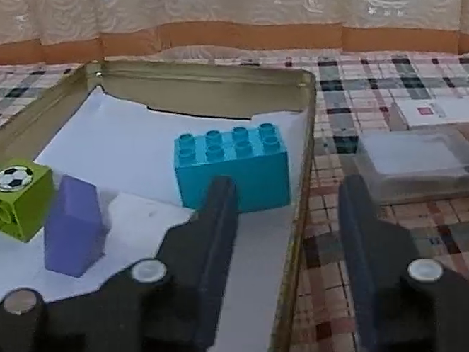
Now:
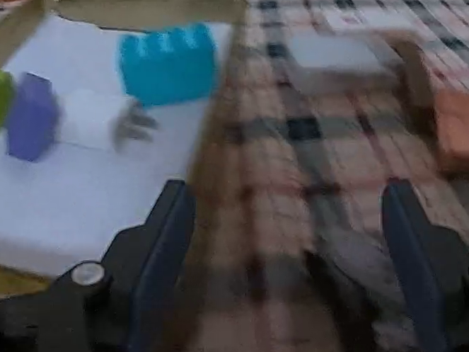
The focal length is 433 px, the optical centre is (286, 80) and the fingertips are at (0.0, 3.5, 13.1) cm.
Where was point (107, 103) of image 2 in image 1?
[161, 217]
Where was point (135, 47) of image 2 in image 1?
[195, 151]
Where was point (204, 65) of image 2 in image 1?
[274, 176]
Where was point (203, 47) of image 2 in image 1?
[272, 155]
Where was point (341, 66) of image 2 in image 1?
[422, 172]
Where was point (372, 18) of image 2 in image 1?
[447, 107]
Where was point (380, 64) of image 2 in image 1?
[462, 167]
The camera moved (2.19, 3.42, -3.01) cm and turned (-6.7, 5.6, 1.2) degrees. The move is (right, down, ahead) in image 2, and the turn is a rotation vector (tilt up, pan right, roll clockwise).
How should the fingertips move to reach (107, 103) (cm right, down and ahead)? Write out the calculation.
Match in image 1: (161, 217)
Lens distortion: too large to triangulate
Estimated depth ≈ 24.1 cm
Right of the camera ≈ -10.6 cm
Down from the camera ≈ 1.4 cm
Offset = (right, down, depth) - fingertips = (-10.6, 1.4, 24.1) - (0.0, 3.5, 13.1) = (-10.6, -2.1, 11.0) cm
Between the fingers? no
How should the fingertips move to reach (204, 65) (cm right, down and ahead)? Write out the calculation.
Match in image 1: (274, 176)
Lens distortion: small
With the camera's turn undone = (274, 176) rotated by (6.7, -5.6, -1.2) degrees = (233, 125)
Parallax in y = 125 - 65 = 60 px
Pixels from centre = 125 - 80 = 45 px
Depth = (focal length * move down - pixels from centre * move ahead) / parallax = (433 * 3.42 - 45 * (-3.01)) / 60 = (1480.86 - (-135.45)) / 60 = 1616.31 / 60 = 26.9 cm
Right of the camera = (x - centre x) * depth / focal length = (204 - 286) * 26.9 / 433 = -5.1 cm
Down from the camera = (y - centre y) * depth / focal length = (65 - 80) * 26.9 / 433 = -0.9 cm
Offset = (right, down, depth) - fingertips = (-5.1, -0.9, 26.9) - (0.0, 3.5, 13.1) = (-5.1, -4.4, 13.8) cm
Between the fingers? no
